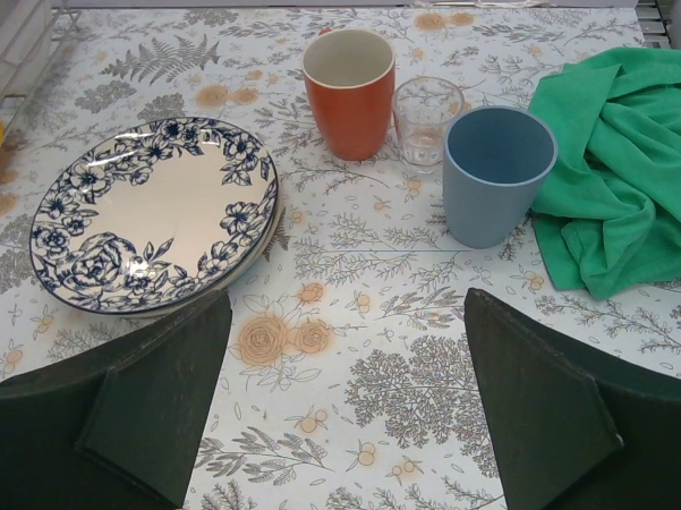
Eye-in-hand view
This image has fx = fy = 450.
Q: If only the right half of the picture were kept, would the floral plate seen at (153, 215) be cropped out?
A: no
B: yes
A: B: yes
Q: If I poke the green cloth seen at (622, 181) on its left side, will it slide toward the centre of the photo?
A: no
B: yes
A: A: no
